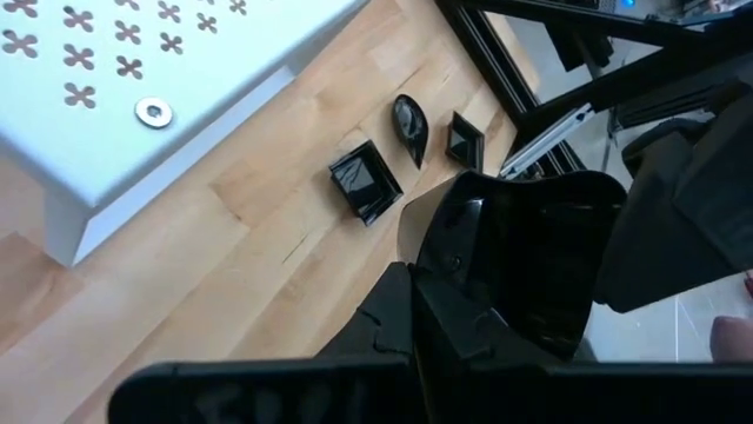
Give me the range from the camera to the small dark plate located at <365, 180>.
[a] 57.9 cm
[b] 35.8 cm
[b] 35.8 cm
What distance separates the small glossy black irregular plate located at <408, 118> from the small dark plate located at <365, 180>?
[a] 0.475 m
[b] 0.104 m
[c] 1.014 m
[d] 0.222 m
[b] 0.104 m
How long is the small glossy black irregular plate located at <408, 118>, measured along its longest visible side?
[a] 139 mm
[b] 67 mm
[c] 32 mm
[b] 67 mm
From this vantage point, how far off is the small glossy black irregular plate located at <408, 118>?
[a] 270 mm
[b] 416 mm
[b] 416 mm
